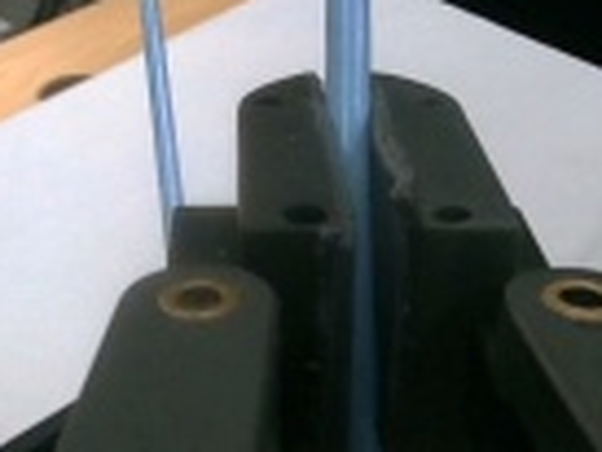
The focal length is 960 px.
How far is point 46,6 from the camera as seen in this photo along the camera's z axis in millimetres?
1943

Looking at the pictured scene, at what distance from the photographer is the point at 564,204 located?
1.717ft

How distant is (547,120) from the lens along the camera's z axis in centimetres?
58.7

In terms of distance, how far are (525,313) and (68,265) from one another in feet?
1.29

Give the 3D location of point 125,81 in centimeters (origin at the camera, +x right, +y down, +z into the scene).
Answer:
(-10.7, -8.8, 57.7)

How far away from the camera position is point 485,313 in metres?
0.09

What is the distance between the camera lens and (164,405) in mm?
65

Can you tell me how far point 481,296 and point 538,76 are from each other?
1.855ft

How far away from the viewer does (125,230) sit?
47.2 cm

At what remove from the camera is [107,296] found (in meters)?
0.43

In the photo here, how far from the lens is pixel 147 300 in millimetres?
77

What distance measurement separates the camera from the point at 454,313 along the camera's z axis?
0.09m

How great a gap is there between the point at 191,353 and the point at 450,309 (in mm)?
28

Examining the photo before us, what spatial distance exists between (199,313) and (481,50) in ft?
1.96

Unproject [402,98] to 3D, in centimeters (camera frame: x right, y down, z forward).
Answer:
(1.2, -1.5, 11.1)

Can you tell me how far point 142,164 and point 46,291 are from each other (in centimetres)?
10.8

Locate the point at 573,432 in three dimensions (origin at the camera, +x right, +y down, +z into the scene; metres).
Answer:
(0.019, 0.014, 0.066)
